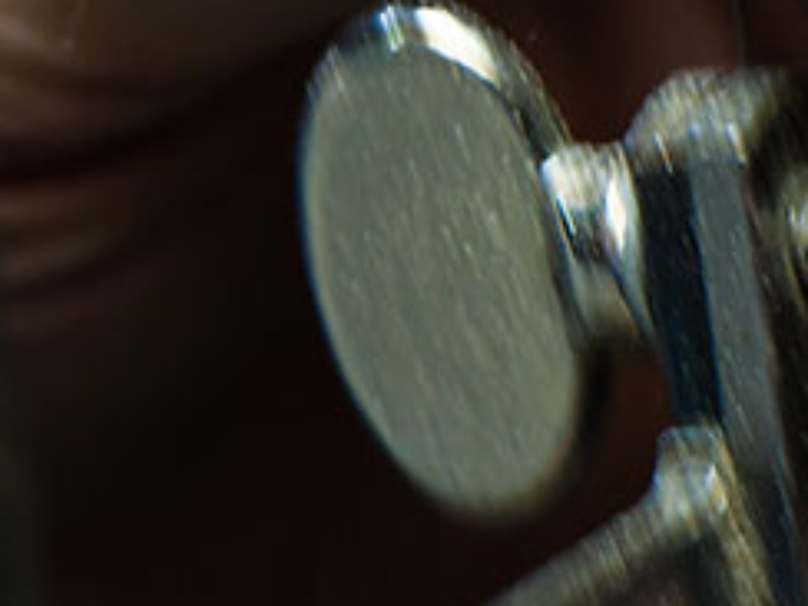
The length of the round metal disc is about 2 centimetres.
